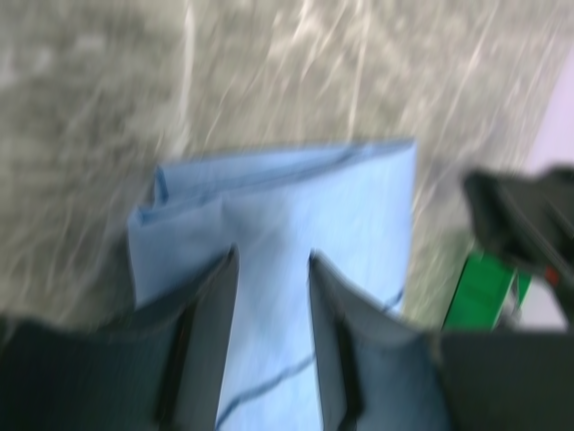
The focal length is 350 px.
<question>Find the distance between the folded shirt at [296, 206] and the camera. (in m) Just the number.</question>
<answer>0.178</answer>
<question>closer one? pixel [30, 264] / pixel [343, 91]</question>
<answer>pixel [30, 264]</answer>
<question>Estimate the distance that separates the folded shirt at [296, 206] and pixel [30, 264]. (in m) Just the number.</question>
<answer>0.112</answer>
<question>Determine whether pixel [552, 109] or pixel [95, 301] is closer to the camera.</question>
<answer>pixel [95, 301]</answer>
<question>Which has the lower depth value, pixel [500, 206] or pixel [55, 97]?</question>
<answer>pixel [55, 97]</answer>
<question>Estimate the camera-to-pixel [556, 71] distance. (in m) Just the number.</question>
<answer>0.522</answer>
